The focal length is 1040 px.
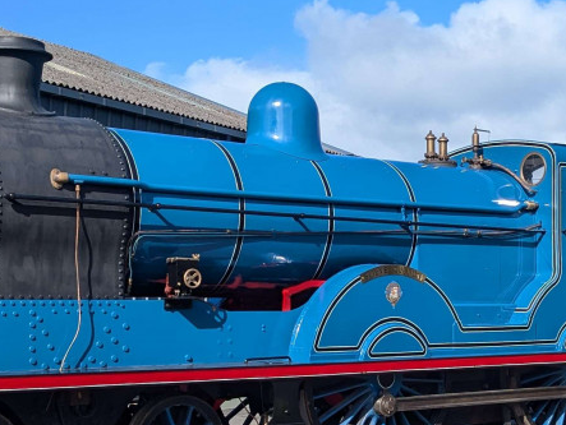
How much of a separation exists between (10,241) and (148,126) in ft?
28.4

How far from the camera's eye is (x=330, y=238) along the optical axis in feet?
29.4

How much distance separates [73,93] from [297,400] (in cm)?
710

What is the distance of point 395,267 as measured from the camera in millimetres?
8951

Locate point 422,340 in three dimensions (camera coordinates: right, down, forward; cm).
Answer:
(123, 113, 908)

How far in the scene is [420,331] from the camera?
9.09 m

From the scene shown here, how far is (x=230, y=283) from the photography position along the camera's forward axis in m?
8.59

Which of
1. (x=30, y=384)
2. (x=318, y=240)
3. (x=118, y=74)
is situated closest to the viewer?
(x=30, y=384)

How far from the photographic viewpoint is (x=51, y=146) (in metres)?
7.67

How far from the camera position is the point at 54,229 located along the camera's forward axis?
7514mm

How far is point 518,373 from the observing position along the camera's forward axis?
10015 millimetres

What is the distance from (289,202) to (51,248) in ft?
6.81

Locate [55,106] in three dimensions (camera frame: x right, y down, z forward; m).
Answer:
(-3.02, -1.41, 14.00)

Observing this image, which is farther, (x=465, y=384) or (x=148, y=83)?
(x=148, y=83)

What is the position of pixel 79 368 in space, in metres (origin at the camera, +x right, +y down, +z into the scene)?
(-1.43, 1.10, 7.38)

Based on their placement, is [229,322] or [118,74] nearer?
[229,322]

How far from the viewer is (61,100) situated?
46.3 feet

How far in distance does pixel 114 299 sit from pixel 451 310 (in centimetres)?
324

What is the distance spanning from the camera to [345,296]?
8.64 m

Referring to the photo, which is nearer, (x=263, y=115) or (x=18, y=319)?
(x=18, y=319)

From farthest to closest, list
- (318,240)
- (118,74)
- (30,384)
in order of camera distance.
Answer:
(118,74) > (318,240) > (30,384)

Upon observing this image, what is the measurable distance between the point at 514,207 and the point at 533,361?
61.1 inches

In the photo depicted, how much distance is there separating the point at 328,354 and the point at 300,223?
3.67ft
